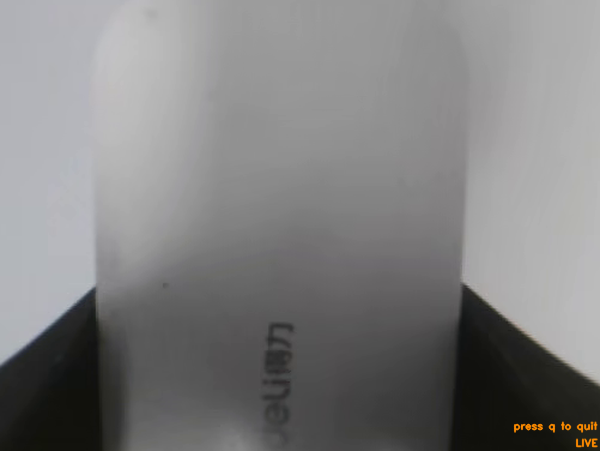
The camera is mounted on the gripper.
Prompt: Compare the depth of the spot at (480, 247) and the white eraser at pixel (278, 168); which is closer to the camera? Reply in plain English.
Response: Of the spot at (480, 247) and the white eraser at pixel (278, 168), the shallower in depth is the white eraser at pixel (278, 168).

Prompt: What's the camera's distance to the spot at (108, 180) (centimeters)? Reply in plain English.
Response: The camera sees the spot at (108, 180) at a depth of 9.1 cm.

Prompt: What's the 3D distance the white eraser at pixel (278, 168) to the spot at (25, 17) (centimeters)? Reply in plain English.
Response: The spot at (25, 17) lies at a distance from the white eraser at pixel (278, 168) of about 19.7 cm.

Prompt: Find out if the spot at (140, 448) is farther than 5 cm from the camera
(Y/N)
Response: Y

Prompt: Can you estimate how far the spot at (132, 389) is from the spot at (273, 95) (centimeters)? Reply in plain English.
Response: The straight-line distance between the spot at (273, 95) and the spot at (132, 389) is 5.1 cm.

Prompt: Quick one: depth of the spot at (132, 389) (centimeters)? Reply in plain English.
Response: The distance between the lens and the spot at (132, 389) is 9.5 cm.

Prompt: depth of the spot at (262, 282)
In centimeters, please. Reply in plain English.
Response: Seen from the camera, the spot at (262, 282) lies at a depth of 9.2 cm.

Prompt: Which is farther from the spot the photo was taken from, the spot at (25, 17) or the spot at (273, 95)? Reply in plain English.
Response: Comparing the spot at (25, 17) with the spot at (273, 95), the object at greater depth is the spot at (25, 17).

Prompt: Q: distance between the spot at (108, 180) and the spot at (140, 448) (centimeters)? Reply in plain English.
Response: The spot at (140, 448) lies at a distance from the spot at (108, 180) of about 4.3 cm.

